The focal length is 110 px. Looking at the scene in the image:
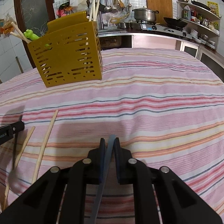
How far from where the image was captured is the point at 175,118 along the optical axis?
0.464ft

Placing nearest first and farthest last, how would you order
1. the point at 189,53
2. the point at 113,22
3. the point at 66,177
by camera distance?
the point at 66,177 < the point at 189,53 < the point at 113,22

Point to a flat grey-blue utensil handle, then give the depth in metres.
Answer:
[106,165], 0.107 metres

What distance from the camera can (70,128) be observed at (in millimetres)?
146

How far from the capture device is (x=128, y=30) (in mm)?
826

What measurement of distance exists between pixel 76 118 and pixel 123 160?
10.4cm

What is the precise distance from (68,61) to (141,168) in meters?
0.22

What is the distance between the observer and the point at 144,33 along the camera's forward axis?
0.73 meters

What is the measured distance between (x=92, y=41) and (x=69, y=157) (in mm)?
195

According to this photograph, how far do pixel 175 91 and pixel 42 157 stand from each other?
0.831 feet

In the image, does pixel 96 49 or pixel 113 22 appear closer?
pixel 96 49

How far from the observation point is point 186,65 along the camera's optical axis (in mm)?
252

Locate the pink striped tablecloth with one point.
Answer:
(160, 103)

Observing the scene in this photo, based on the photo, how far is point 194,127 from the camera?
12.6cm

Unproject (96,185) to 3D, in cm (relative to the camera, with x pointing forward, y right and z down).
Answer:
(9.4, -1.6, 8.0)

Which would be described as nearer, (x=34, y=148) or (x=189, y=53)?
(x=34, y=148)

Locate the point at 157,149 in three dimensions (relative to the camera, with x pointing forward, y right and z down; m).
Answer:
(0.116, 0.056, 0.046)

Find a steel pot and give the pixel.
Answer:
[144,13]

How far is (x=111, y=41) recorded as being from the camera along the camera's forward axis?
84.6 centimetres

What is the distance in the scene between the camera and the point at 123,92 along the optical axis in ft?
0.60
